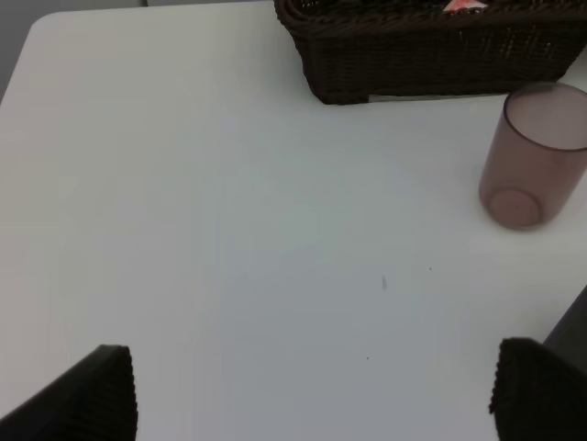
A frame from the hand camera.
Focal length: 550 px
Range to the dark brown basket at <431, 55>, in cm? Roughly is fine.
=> That's 50 centimeters.
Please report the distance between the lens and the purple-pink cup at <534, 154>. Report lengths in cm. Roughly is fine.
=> I'd estimate 39 centimeters.
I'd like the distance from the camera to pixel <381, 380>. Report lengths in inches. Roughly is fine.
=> It's 15 inches away.
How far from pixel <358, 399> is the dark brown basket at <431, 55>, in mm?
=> Best guess: 309 millimeters.
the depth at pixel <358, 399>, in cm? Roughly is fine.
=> It's about 38 centimeters away.
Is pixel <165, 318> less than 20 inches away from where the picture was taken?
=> yes
